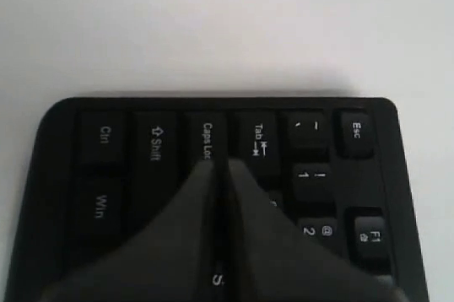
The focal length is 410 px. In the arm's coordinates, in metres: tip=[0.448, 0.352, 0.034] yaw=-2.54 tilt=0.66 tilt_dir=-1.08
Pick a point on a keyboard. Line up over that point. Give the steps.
Keyboard: pixel (112, 159)
Spot straight below the gripper: (206, 214)
Error right in the image: about -0.035 m
Error up in the image: about 0.018 m
Image right, in the arm's axes = (cos(yaw), sin(yaw)) = (cos(-2.54), sin(-2.54)) = (-0.824, -0.566)
Image up, in the arm's axes = (-sin(yaw), cos(yaw)) = (0.566, -0.824)
Move = error right * image right + error up * image up = -0.035 * (-0.824, -0.566) + 0.018 * (0.566, -0.824) = (0.039, 0.005) m
Goal = tip + move = (0.448, 0.352) + (0.039, 0.005) = (0.487, 0.357) m
Distance to move = sqrt(0.039^2 + 0.005^2) = 0.039 m
Lined up to begin with (within 0.02 m)? 0.039 >= 0.02, so no
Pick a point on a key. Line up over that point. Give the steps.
Key: pixel (101, 127)
Spot straight below the gripper: (206, 214)
Error right in the image: about -0.040 m
Error up in the image: about 0.029 m
Image right, in the arm's axes = (cos(yaw), sin(yaw)) = (cos(-2.54), sin(-2.54)) = (-0.824, -0.566)
Image up, in the arm's axes = (-sin(yaw), cos(yaw)) = (0.566, -0.824)
Move = error right * image right + error up * image up = -0.040 * (-0.824, -0.566) + 0.029 * (0.566, -0.824) = (0.049, -0.001) m
Goal = tip + move = (0.448, 0.352) + (0.049, -0.001) = (0.497, 0.351) m
Distance to move = sqrt(0.049^2 + (-0.001)^2) = 0.049 m
Lined up to begin with (within 0.02 m)? 0.049 >= 0.02, so no
